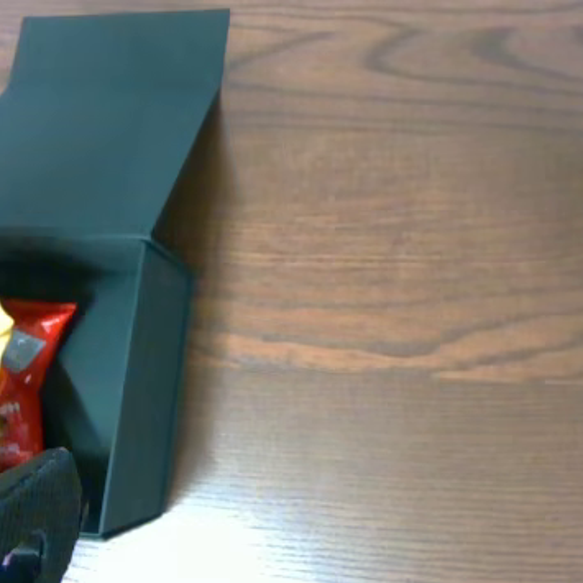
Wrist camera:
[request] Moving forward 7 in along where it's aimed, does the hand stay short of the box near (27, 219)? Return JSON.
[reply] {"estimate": true}
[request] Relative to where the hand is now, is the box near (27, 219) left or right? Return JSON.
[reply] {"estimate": "left"}
